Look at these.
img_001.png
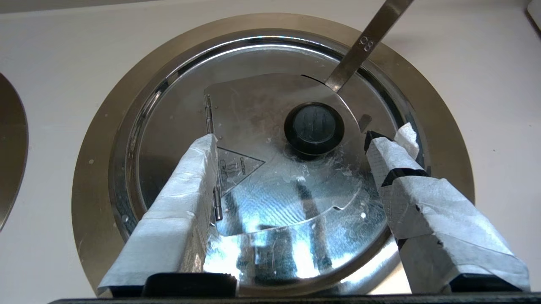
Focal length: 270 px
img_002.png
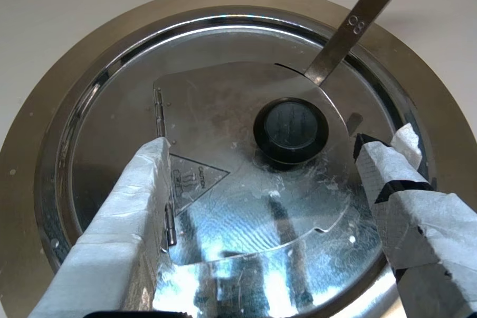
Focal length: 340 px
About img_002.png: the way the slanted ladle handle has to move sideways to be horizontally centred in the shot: left.
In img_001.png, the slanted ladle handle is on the right.
